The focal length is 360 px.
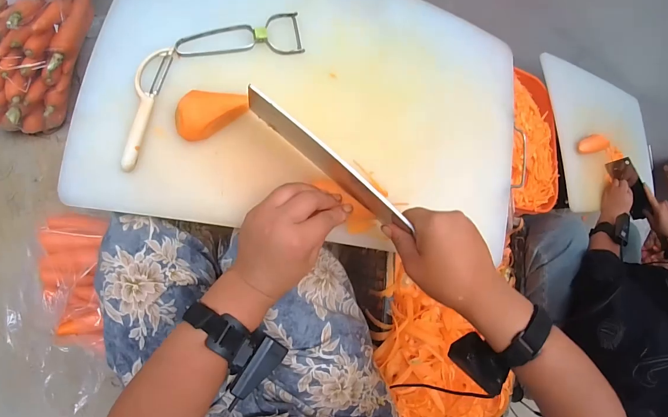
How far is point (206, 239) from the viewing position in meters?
0.497

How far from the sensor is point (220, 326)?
0.289 meters

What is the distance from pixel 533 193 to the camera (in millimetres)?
629

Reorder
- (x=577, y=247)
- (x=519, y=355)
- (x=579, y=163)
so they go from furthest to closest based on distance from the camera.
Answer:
1. (x=579, y=163)
2. (x=577, y=247)
3. (x=519, y=355)

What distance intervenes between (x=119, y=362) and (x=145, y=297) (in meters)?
0.090

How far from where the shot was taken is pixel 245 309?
306mm

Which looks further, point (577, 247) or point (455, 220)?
point (577, 247)

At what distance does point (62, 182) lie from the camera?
0.990ft

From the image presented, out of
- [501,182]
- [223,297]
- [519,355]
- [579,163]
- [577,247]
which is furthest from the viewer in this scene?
[579,163]

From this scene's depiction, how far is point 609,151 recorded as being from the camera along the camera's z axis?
70.4 centimetres

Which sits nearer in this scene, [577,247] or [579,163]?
[577,247]

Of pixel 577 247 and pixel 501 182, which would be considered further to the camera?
pixel 577 247

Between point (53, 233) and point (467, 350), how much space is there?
26.02 inches

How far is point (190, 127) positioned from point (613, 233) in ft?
2.508

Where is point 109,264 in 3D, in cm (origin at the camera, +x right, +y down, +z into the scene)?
(-23.2, 5.0, 31.9)

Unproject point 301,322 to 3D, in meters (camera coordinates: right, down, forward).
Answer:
(-0.035, 0.122, 0.375)

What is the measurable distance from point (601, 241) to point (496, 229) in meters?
0.347

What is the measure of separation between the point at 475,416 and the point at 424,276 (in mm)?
523

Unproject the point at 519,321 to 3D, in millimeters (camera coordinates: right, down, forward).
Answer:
(164, 93, 277)

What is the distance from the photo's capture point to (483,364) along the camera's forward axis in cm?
28.7

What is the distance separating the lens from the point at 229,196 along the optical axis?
1.162 feet

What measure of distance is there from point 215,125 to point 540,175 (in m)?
0.571

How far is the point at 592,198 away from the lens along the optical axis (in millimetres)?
657
